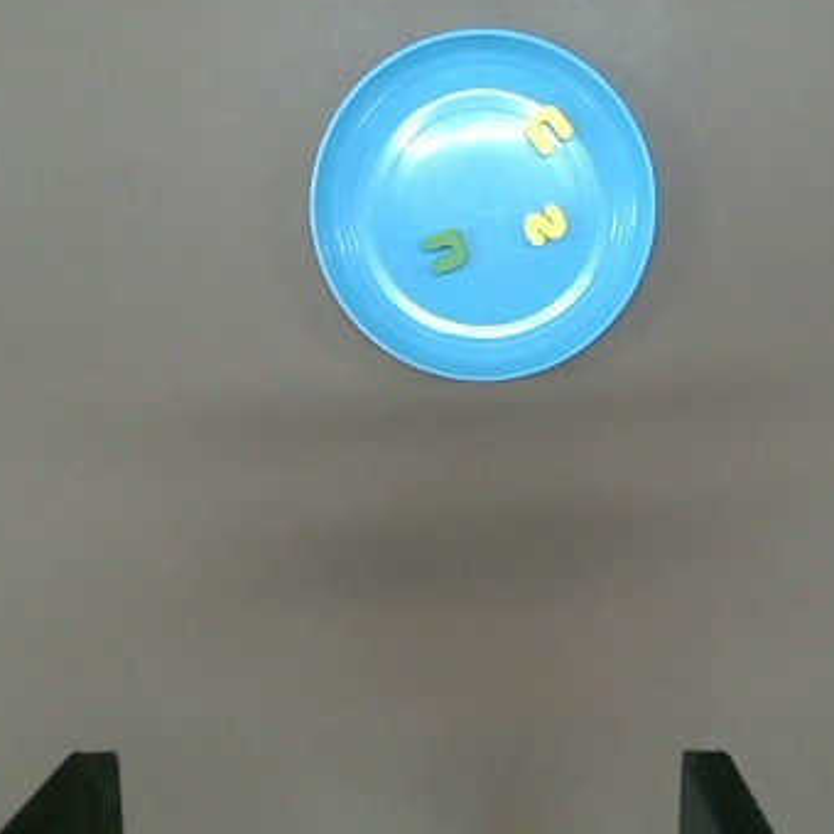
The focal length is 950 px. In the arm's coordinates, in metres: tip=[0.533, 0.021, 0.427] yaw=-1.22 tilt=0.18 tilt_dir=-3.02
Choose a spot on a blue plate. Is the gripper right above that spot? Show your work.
Blue plate: pixel (482, 195)
Where the gripper would land: (474, 334)
Error right in the picture: about 0.005 m
Error up in the picture: about 0.081 m
Picture right, in the arm's axes = (cos(yaw), sin(yaw)) = (cos(-1.22), sin(-1.22)) = (0.344, -0.939)
Picture up, in the arm's axes = (-sin(yaw), cos(yaw)) = (0.939, 0.344)
Move = error right * picture right + error up * picture up = 0.005 * (0.344, -0.939) + 0.081 * (0.939, 0.344) = (0.078, 0.023) m
Target = tip + move = (0.533, 0.021) + (0.078, 0.023) = (0.611, 0.044) m
Length of the move = sqrt(0.078^2 + 0.023^2) = 0.081 m
Lined up (within 0.02 m)? 0.081 >= 0.02, so no
